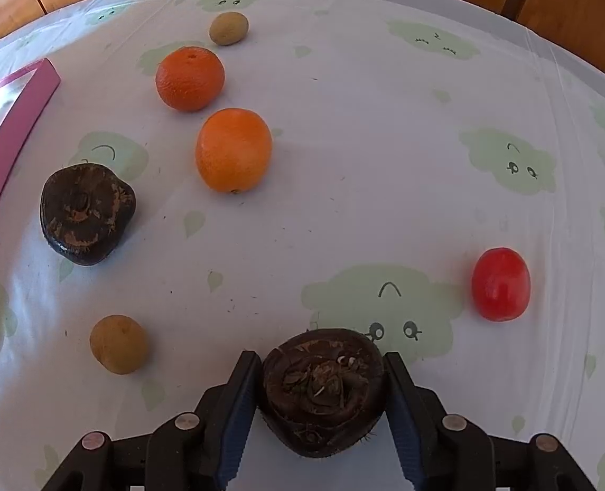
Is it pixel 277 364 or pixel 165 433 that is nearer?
pixel 165 433

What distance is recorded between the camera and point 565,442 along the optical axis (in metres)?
0.10

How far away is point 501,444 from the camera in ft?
0.20

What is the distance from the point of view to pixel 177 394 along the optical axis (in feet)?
0.38

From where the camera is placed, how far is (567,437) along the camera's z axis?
96 mm

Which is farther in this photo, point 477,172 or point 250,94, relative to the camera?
point 250,94

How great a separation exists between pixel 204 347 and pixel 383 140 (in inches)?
5.12

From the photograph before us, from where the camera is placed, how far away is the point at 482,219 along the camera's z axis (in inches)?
5.50

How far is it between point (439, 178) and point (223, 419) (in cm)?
14.0

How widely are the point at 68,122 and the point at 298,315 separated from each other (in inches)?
8.56

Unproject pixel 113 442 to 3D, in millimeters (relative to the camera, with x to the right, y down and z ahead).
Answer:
(-53, 52, 66)

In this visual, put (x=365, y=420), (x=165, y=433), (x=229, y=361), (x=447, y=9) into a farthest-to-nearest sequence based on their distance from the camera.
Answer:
(x=447, y=9)
(x=229, y=361)
(x=365, y=420)
(x=165, y=433)

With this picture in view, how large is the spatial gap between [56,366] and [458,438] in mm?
171

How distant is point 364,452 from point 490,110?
0.663ft

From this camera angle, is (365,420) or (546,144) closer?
(365,420)

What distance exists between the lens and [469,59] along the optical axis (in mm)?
189

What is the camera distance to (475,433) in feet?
0.21

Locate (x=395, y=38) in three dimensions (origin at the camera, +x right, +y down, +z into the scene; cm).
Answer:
(6.5, -15.3, 19.5)

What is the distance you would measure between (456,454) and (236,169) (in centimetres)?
12.6

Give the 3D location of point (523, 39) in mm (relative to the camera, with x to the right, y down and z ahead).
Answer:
(202, -202, 208)

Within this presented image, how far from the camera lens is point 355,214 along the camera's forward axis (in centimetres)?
14.3

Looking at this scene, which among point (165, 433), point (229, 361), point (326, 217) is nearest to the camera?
point (165, 433)

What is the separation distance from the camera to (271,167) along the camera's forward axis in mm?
154
